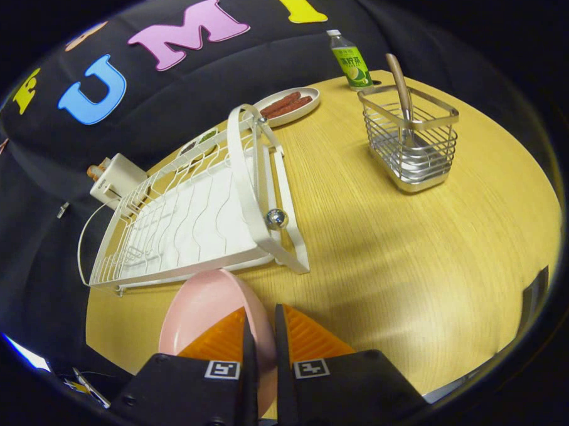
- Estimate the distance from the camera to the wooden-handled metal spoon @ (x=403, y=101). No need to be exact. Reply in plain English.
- From the viewpoint of this photo, the wooden-handled metal spoon @ (x=403, y=101) is 177mm away.
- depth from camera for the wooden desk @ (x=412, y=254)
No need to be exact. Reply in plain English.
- From the look of it, the wooden desk @ (x=412, y=254) is 154mm from the camera.
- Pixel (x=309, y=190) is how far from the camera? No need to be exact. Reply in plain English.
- From the viewpoint of this photo, pixel (x=309, y=190) is 260mm away.
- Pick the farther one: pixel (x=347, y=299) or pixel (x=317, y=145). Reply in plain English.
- Looking at pixel (x=347, y=299) and pixel (x=317, y=145), the one further back is pixel (x=317, y=145).
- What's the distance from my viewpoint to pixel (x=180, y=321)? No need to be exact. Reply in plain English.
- The depth of pixel (x=180, y=321) is 193mm.
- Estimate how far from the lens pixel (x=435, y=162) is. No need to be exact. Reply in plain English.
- From the lens, pixel (x=435, y=162) is about 166mm away.
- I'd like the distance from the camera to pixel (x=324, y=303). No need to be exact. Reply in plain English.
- The scene depth at pixel (x=324, y=303) is 166mm.
